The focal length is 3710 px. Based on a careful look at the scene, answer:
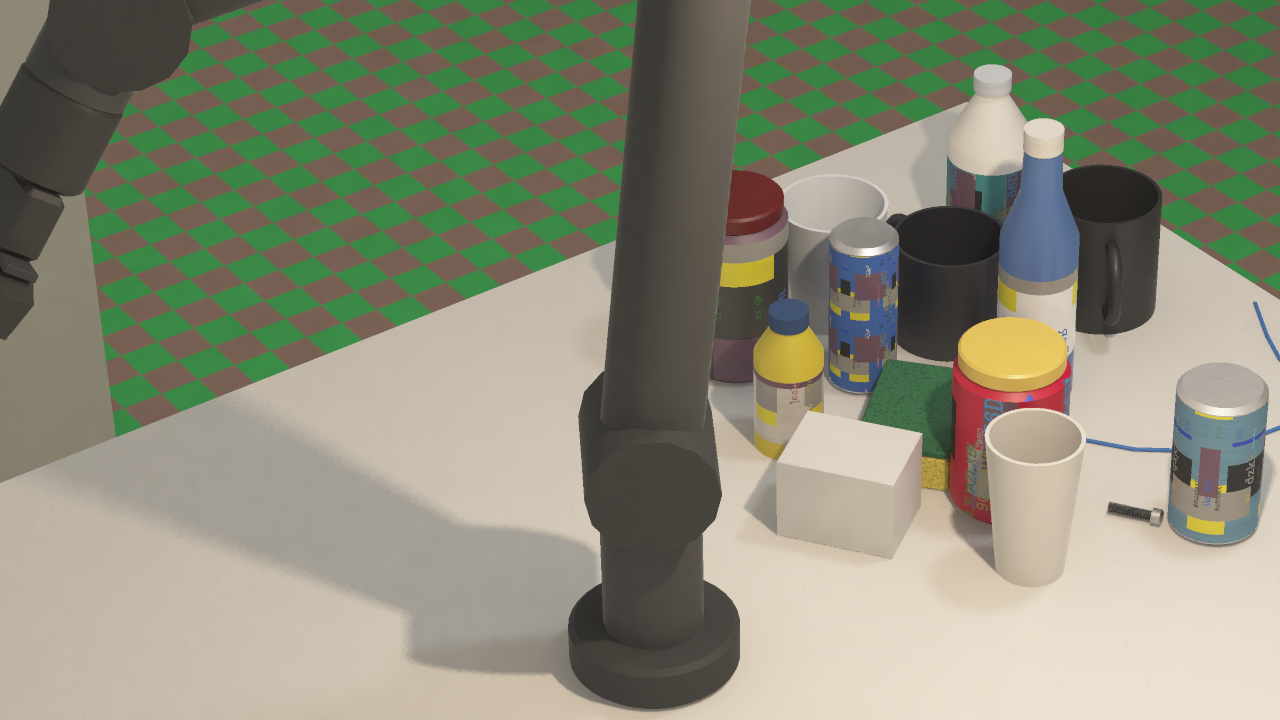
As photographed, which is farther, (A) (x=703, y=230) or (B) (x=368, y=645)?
(B) (x=368, y=645)

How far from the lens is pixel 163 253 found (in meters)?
4.333

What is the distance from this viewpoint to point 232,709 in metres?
2.578

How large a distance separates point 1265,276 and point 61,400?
136.8 centimetres

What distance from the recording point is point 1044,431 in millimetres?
2659

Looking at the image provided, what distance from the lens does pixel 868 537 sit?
2698mm

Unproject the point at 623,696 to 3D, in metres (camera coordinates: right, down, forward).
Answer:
(-0.011, 0.232, 2.561)

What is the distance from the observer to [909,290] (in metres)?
2.890

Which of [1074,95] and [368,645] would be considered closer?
[368,645]

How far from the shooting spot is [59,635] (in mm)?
2652

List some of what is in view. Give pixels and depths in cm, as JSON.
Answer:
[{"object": "bolt", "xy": [1137, 512], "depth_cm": 272.7}, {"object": "can", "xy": [862, 302], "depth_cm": 282.3}]

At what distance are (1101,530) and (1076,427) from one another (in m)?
0.120

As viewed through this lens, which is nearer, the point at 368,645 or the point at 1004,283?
the point at 368,645

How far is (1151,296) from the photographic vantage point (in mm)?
2941

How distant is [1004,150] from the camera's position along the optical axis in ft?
9.590

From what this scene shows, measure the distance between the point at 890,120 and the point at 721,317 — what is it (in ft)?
5.667

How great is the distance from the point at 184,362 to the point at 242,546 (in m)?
1.433

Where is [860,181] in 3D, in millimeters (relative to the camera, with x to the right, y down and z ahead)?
(174, -141, 2939)
